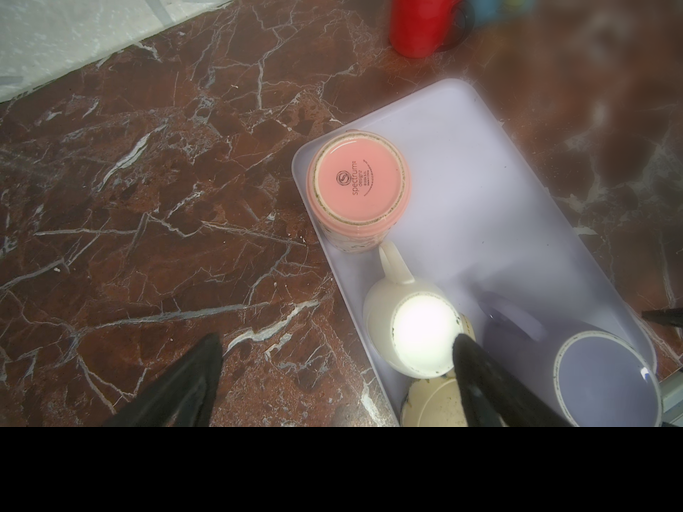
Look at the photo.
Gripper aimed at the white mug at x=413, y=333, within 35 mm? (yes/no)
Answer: no
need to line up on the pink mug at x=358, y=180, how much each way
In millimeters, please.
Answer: 17 mm to the right, 22 mm up
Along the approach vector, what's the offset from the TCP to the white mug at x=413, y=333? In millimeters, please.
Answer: 57 mm
